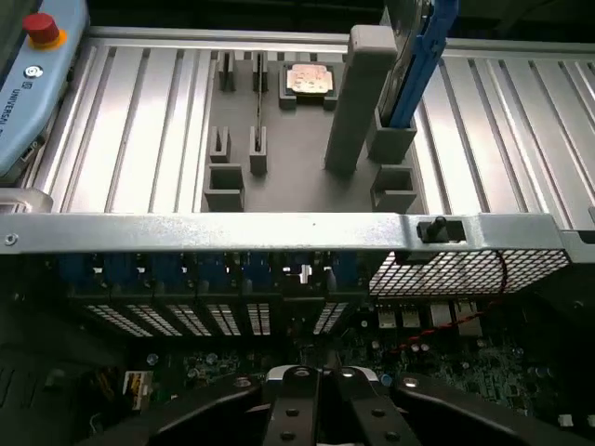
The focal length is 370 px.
> I'd like the distance from the camera to the spot at pixel (284,257). In cm, please.
The distance from the camera to the spot at pixel (284,257) is 17.8 cm.
> Compute the depth of the spot at pixel (447,377) in camera coordinates. In cm, please.
From the viewpoint of this photo, the spot at pixel (447,377) is 26.3 cm away.
> Which has the larger distance to the camera, the spot at pixel (201,85) or the spot at pixel (566,255)?
Of the two, the spot at pixel (201,85) and the spot at pixel (566,255), the farther is the spot at pixel (201,85).
> How far away from the viewer does the spot at pixel (496,335) sit, in cm?
Along the camera's viewing axis, the spot at pixel (496,335) is 27.9 cm out.
> What's the camera's distance to the spot at pixel (281,320), in cm?
From where the picture was taken, the spot at pixel (281,320) is about 21.9 cm away.
